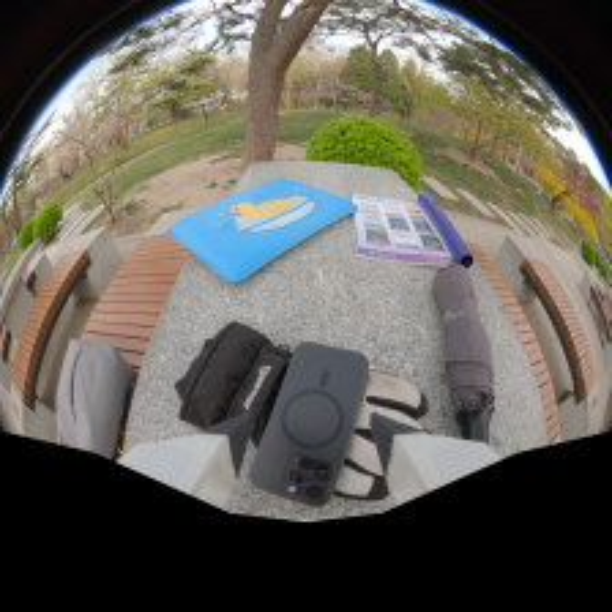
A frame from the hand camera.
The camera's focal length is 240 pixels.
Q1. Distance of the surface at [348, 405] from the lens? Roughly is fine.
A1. 19 cm or so.

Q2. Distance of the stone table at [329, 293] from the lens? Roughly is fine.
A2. 33 cm or so.

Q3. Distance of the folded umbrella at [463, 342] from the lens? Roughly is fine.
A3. 22 cm or so.

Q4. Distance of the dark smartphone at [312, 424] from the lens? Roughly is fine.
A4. 18 cm or so.

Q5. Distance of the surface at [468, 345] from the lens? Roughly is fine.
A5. 22 cm or so.

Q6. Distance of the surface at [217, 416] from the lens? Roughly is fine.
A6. 18 cm or so.

